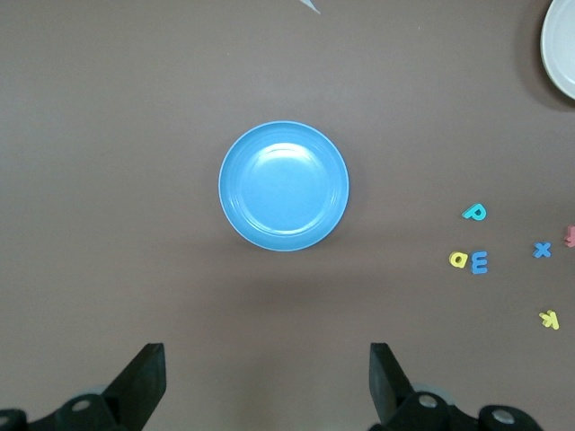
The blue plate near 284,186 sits 54.4 centimetres from the camera.
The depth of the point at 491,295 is 57.2 centimetres.
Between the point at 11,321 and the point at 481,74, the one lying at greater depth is the point at 11,321.
